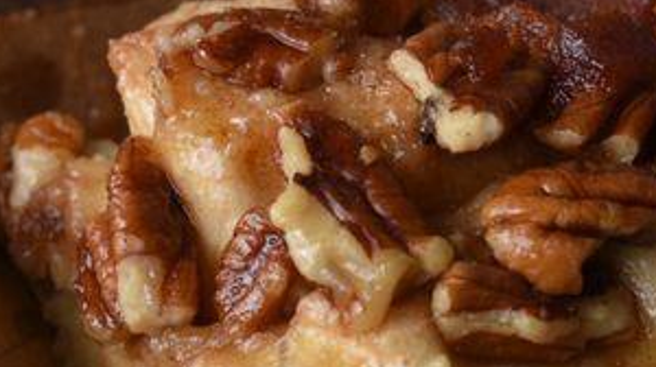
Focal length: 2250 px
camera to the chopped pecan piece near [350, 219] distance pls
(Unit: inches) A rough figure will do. Approx. 10 inches.
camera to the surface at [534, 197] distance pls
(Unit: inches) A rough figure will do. Approx. 10 inches.
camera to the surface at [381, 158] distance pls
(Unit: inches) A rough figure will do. Approx. 10 inches.
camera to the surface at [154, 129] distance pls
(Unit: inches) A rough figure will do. Approx. 11 inches.
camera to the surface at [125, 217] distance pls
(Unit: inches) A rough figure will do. Approx. 10 inches.
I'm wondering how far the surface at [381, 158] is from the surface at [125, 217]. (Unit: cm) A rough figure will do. Approx. 3 centimetres.
